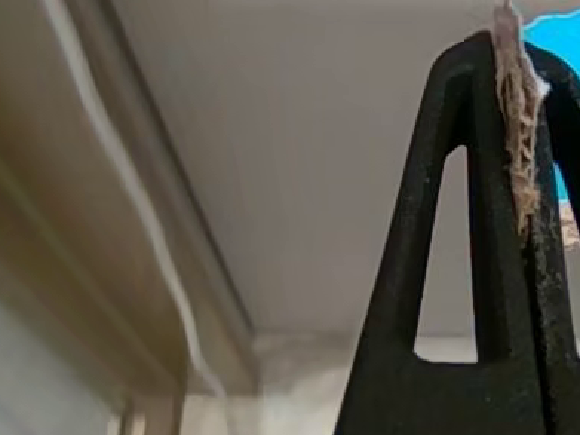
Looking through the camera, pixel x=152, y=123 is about 57 centimeters away.
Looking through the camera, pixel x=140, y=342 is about 85 centimeters away.
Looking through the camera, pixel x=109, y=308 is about 77 centimeters away.
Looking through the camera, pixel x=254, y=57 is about 51 centimeters away.
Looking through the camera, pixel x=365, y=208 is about 68 centimeters away.
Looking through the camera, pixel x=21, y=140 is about 52 centimeters away.
